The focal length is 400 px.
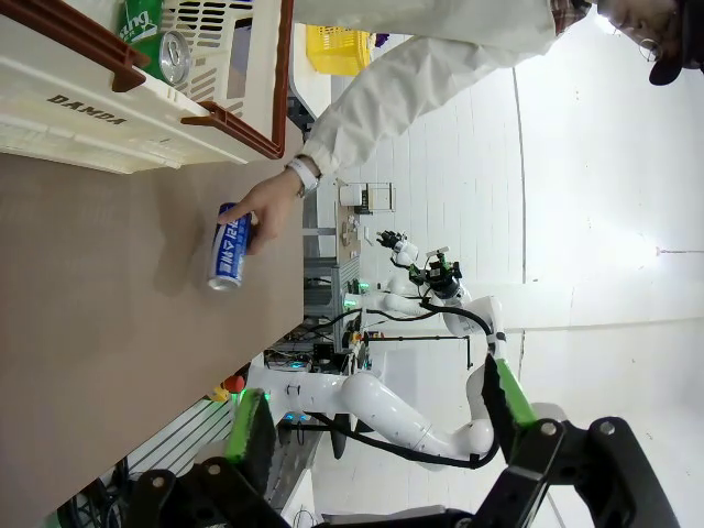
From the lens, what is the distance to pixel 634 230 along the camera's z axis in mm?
3789

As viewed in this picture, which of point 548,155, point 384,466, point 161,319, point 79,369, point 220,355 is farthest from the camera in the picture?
point 548,155

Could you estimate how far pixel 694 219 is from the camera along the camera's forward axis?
3.591 metres

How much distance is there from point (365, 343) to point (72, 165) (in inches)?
122.72

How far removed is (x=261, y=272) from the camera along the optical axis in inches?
34.72

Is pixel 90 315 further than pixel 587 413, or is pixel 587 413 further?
pixel 587 413

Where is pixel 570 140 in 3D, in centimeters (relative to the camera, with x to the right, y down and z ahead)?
(245.5, -148.2, 388.7)

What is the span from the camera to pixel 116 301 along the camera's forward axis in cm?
40.8

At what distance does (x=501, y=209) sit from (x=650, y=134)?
224.1 centimetres

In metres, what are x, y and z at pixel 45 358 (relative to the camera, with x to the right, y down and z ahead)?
(-0.293, 0.082, 0.294)

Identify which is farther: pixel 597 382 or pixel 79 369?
pixel 597 382

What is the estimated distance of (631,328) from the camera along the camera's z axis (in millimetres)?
3840

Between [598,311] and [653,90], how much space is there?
113.76 inches

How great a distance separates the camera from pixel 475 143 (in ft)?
13.481

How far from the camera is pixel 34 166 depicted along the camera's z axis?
0.899 feet

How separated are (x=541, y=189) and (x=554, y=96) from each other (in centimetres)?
114.4

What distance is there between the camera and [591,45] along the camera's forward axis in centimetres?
370.7

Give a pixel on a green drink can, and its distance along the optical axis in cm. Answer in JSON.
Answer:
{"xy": [166, 45], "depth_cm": 28.0}
